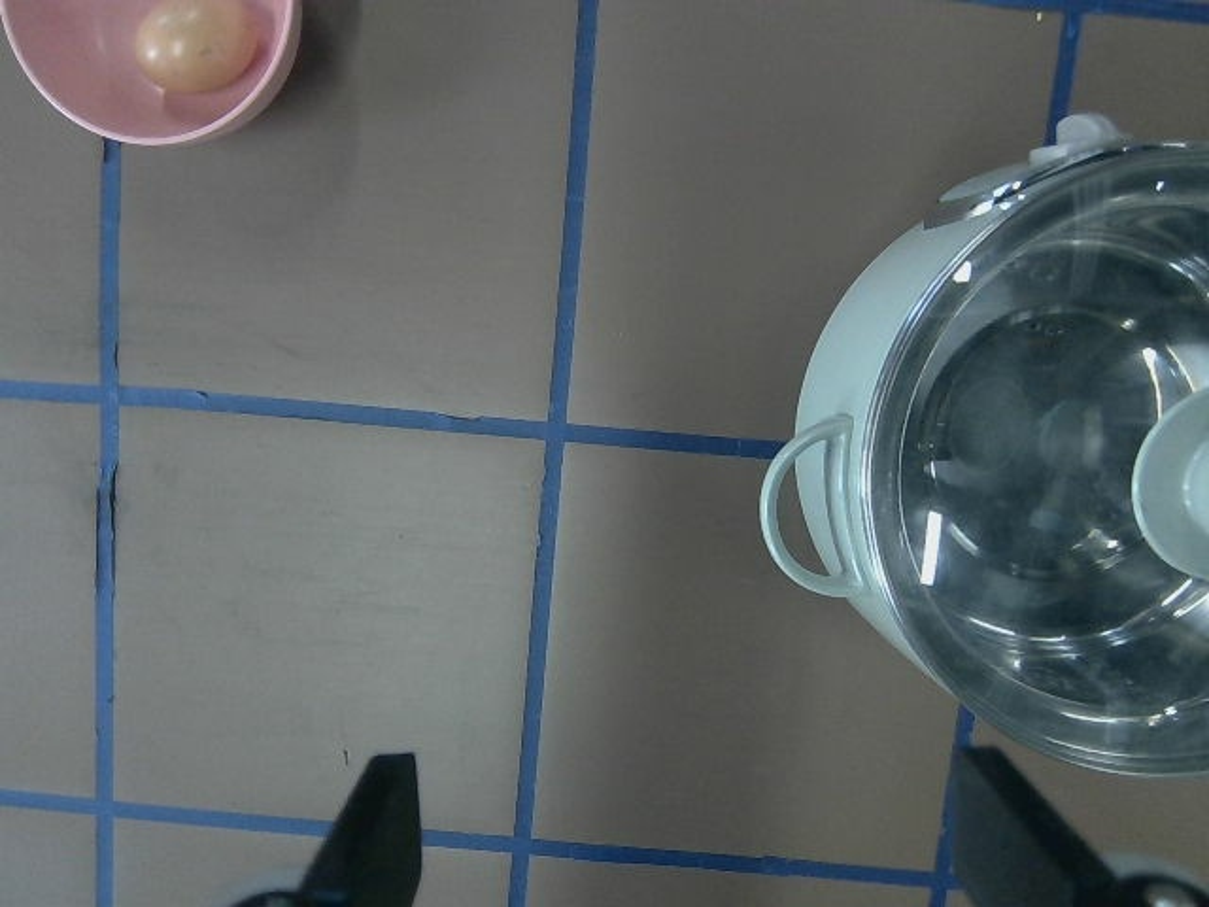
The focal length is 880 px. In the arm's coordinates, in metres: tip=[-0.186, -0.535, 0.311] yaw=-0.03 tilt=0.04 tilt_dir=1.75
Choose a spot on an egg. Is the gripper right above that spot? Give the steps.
Egg: at (193, 40)
Where the gripper would land: (641, 517)
Gap right in the picture ≈ -0.210 m
Gap up in the picture ≈ 0.238 m
Picture right, in the arm's axes = (cos(yaw), sin(yaw)) = (cos(-0.03), sin(-0.03)) = (1.000, -0.030)
Picture up, in the arm's axes = (-sin(yaw), cos(yaw)) = (0.030, 1.000)
Move = gap right × picture right + gap up × picture up = -0.210 × (1.000, -0.030) + 0.238 × (0.030, 1.000) = (-0.203, 0.244) m
Target = tip + move = (-0.186, -0.535) + (-0.203, 0.244) = (-0.389, -0.291) m
Distance to move = √((-0.203)² + 0.244²) = 0.317 m
Lined up (within 0.02 m)? 0.317 ≥ 0.02, so no
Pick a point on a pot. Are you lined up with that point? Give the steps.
Pot: at (851, 359)
Where the gripper would land: (641, 517)
Gap right in the picture ≈ 0.086 m
Gap up in the picture ≈ 0.080 m
Picture right, in the arm's axes = (cos(yaw), sin(yaw)) = (cos(-0.03), sin(-0.03)) = (1.000, -0.030)
Picture up, in the arm's axes = (-sin(yaw), cos(yaw)) = (0.030, 1.000)
Move = gap right × picture right + gap up × picture up = 0.086 × (1.000, -0.030) + 0.080 × (0.030, 1.000) = (0.088, 0.077) m
Target = tip + move = (-0.186, -0.535) + (0.088, 0.077) = (-0.098, -0.458) m
Distance to move = √(0.088² + 0.077²) = 0.117 m
Lined up (within 0.02 m)? 0.117 ≥ 0.02, so no
